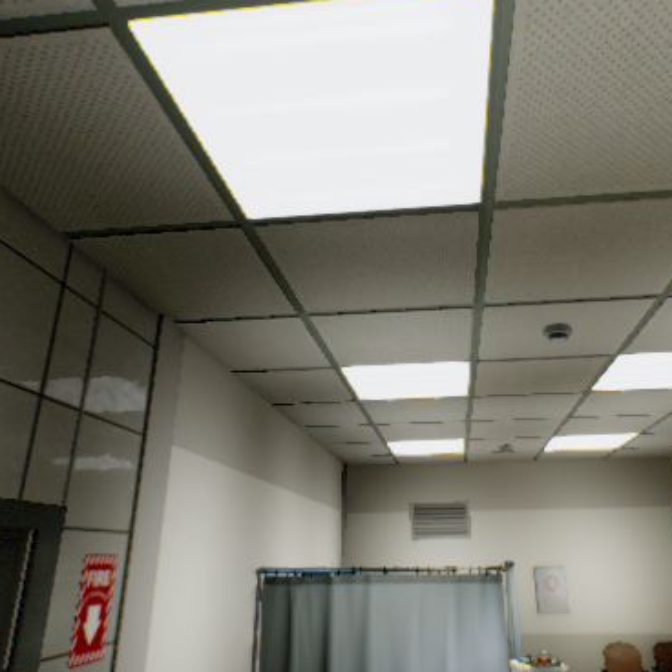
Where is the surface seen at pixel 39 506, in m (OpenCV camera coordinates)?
(-1.13, 0.66, 2.38)

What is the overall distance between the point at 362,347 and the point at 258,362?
2.64 feet

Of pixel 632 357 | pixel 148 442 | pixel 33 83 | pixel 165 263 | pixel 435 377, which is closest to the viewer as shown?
pixel 33 83

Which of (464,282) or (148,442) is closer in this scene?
(464,282)

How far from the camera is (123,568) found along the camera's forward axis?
2.95m

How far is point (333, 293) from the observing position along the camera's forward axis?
311 cm

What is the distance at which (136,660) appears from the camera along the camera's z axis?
117 inches

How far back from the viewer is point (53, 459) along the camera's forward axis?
251cm

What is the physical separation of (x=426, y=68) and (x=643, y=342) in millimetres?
2822

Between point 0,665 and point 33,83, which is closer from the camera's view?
point 33,83

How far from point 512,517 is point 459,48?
777cm

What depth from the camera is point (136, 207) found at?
7.90ft

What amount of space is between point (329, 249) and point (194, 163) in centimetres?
75

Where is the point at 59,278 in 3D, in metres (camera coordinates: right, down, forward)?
(-1.16, -0.24, 2.60)

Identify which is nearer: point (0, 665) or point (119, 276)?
point (0, 665)

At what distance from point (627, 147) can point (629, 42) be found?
1.53ft

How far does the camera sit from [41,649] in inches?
92.3

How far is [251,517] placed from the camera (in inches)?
186

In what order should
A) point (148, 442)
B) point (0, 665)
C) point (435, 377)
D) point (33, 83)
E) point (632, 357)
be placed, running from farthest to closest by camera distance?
point (435, 377) > point (632, 357) > point (148, 442) > point (0, 665) > point (33, 83)

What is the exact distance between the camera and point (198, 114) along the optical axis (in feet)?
6.21

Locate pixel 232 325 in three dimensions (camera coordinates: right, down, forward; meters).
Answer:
(-0.60, -0.06, 3.59)

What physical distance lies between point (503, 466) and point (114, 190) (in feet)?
24.4

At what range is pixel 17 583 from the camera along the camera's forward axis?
2.28 meters
